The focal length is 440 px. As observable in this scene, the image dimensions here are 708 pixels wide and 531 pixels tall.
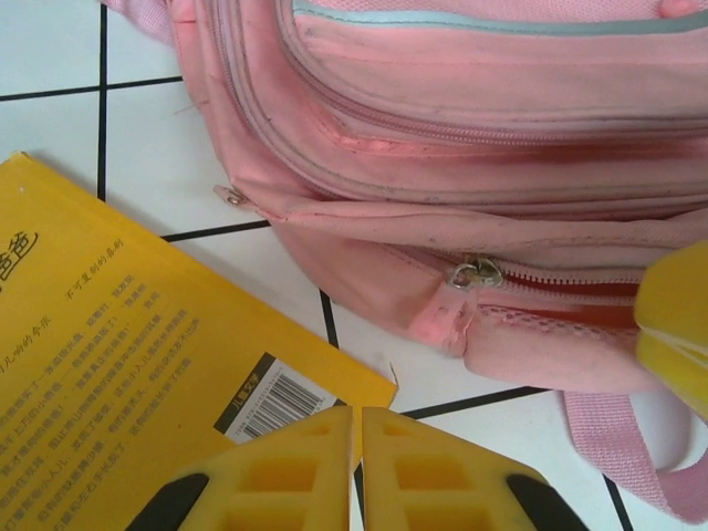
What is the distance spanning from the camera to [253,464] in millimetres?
70

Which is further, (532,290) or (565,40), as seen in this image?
(565,40)

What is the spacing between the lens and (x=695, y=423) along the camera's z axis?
186 millimetres

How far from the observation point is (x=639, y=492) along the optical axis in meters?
0.173

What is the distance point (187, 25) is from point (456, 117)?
0.522 ft

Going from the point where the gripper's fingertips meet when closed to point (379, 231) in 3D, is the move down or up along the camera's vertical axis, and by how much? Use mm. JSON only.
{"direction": "up", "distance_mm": 46}

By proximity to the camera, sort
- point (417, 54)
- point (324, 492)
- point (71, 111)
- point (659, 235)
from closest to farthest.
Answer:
point (324, 492) → point (659, 235) → point (417, 54) → point (71, 111)

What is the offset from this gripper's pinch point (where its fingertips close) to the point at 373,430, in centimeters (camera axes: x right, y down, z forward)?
(0.2, -0.5, -1.5)

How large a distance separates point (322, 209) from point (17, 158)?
16.2 cm

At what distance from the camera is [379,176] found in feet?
0.509

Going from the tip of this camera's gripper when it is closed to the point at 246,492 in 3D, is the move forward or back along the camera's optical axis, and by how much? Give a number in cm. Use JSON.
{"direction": "back", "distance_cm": 3.3}

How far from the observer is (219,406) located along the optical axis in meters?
0.167

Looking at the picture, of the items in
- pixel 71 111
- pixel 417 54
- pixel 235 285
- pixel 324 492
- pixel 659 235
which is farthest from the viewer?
pixel 71 111

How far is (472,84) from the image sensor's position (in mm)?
162

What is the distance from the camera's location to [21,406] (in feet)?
0.534

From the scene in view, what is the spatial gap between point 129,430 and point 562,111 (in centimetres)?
19.9

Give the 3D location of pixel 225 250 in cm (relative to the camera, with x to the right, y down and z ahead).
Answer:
(-6.0, -0.8, 20.6)

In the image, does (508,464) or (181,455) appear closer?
(508,464)

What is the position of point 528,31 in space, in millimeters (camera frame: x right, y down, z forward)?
(72, -97, 178)

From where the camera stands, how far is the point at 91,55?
0.813 feet

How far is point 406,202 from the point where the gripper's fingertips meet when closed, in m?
0.083

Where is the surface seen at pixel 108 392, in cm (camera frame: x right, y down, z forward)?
(-9.3, 4.8, 16.7)

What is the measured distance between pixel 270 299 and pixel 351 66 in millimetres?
103

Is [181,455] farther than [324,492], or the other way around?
[181,455]

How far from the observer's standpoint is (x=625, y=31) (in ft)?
0.594

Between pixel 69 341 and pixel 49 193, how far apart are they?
2.90 inches

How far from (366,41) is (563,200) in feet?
0.308
